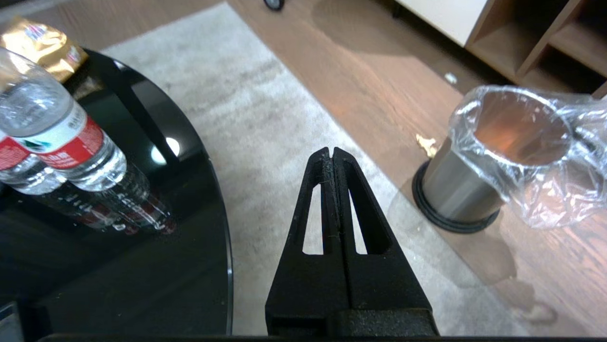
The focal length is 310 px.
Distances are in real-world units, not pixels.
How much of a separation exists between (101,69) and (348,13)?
1049 mm

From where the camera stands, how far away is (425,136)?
3.141 feet

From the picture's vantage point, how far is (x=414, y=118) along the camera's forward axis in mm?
995

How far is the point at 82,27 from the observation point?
1.265 m

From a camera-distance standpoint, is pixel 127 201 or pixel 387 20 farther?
pixel 387 20

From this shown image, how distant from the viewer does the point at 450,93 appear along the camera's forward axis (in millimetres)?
1048

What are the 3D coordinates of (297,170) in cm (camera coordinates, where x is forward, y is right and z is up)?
(89.0, -1.9, -0.1)

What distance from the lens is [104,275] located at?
1.076 ft

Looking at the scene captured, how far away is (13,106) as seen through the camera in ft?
0.817

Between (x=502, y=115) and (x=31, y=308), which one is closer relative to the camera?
(x=31, y=308)

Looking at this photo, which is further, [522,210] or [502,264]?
[502,264]

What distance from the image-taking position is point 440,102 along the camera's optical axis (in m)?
1.029

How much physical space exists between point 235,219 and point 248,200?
0.201 ft

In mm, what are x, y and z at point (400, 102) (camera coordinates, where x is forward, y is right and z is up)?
(1030, 316, 222)

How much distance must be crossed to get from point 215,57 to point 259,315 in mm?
890

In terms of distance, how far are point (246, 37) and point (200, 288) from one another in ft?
3.595

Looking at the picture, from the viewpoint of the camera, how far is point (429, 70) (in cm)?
110.7
